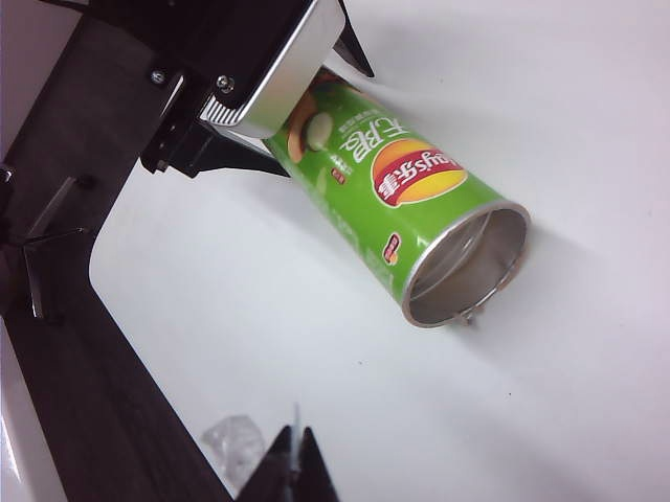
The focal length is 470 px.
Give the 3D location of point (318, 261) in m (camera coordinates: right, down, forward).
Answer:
(-0.015, 0.009, 0.327)

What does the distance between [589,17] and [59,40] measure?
284.9cm

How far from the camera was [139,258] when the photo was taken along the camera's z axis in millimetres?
480

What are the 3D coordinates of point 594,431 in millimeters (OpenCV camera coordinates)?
(105, 75, 198)

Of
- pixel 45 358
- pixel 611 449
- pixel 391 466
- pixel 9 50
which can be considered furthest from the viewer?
pixel 9 50

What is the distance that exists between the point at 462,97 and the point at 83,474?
68.27 inches

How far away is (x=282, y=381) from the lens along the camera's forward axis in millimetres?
312

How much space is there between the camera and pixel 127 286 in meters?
0.477

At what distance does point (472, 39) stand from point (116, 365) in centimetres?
162.5

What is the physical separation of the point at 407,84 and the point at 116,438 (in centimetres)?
153.3

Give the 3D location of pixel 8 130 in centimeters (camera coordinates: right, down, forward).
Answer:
(-178.6, -64.2, 256.3)

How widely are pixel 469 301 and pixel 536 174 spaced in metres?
0.076

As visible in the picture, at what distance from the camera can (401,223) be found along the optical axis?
0.633ft

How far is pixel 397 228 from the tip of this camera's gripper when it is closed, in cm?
11.3

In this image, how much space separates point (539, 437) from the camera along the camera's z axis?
0.210 m

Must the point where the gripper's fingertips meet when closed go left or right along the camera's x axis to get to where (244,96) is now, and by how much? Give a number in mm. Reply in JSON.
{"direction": "left", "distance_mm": 32}

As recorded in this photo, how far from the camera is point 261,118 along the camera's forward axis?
20.7 centimetres

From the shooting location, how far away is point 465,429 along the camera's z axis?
9.09 inches

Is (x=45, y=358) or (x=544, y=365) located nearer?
(x=544, y=365)

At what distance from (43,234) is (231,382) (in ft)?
7.207

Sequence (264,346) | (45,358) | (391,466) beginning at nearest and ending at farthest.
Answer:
(391,466) < (264,346) < (45,358)

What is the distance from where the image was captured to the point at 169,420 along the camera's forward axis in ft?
4.460

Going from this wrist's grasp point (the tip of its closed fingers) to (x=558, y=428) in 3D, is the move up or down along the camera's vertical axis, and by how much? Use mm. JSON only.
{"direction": "down", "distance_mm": 40}

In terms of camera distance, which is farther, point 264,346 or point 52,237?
point 52,237

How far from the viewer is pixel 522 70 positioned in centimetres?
27.4

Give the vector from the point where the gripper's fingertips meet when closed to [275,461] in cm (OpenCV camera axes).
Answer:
(-0.2, 0.0, -1.2)

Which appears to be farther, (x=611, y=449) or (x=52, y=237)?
(x=52, y=237)
